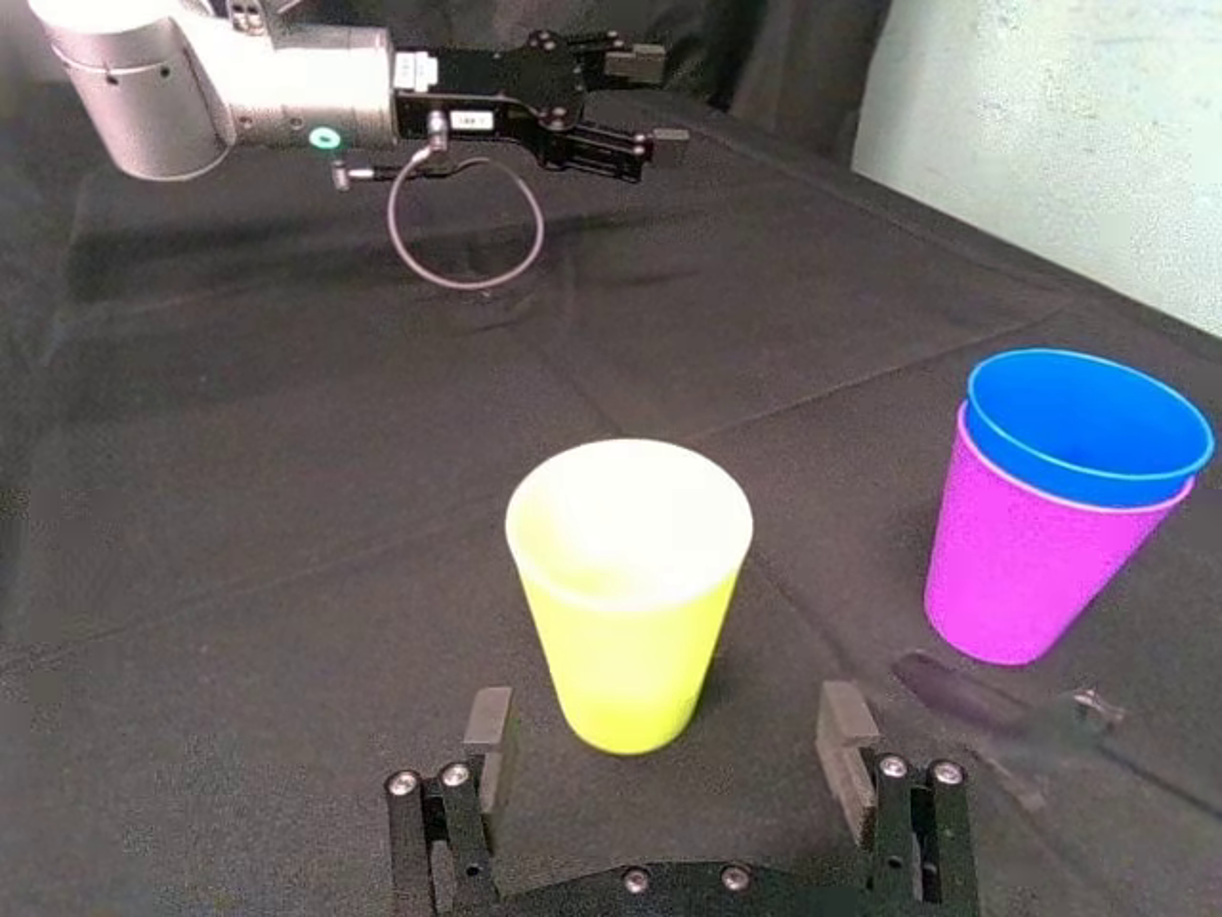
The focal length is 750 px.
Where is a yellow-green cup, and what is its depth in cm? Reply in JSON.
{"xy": [625, 530], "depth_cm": 22.7}
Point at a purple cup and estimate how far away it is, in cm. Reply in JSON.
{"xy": [1024, 554], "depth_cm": 21.9}
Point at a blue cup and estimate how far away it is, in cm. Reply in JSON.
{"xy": [1079, 425], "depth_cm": 24.4}
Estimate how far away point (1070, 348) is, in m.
0.417
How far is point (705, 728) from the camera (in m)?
0.240
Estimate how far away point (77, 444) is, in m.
0.353
